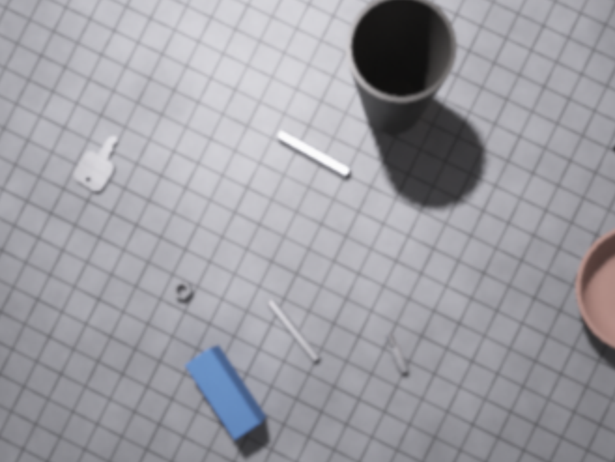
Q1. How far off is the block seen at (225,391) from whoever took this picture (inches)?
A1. around 15.4 in

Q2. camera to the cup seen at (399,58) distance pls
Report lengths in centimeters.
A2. around 40.3 cm

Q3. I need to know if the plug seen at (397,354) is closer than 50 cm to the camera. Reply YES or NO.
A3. YES

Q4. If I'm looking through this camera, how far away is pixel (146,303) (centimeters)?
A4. around 43.4 cm

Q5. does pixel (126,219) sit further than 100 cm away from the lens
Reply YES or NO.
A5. NO

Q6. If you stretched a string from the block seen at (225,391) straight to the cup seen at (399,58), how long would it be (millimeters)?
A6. around 280 mm

